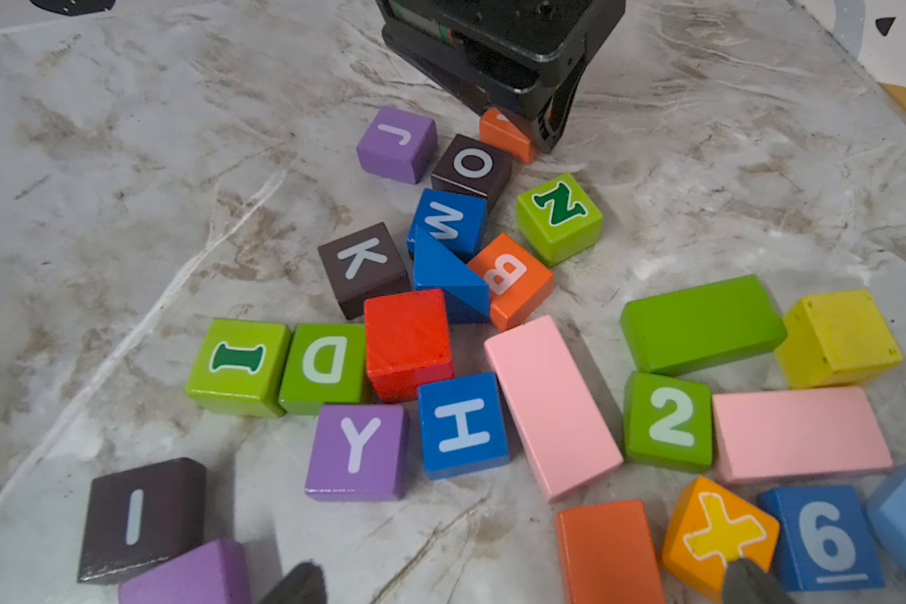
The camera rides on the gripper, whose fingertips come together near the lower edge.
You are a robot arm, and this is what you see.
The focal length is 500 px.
Find the depth of the yellow cube near (839, 348).
(1) 18 centimeters
(2) 9 centimeters
=> 1
Side offset from my fingertips to the yellow cube near (839, 348)?
(1) right by 11 centimeters
(2) left by 11 centimeters
=> 1
Checking alignment with the green bar near (716, 323): does the arm go left or right?
(1) left
(2) right
=> 2
Which direction and how far sideways to align the fingertips with the blue cube near (825, 554)?
(1) left by 10 centimeters
(2) right by 10 centimeters
=> 2
Looking down the gripper's axis, how far ahead of the tips is the blue cube near (825, 554)?
(1) 5 centimeters
(2) 2 centimeters
(3) 20 centimeters
(4) 10 centimeters
=> 1
How far should I advance the hand so its fingertips are level with the green bar near (716, 323)?
(1) 11 centimeters
(2) 8 centimeters
=> 1
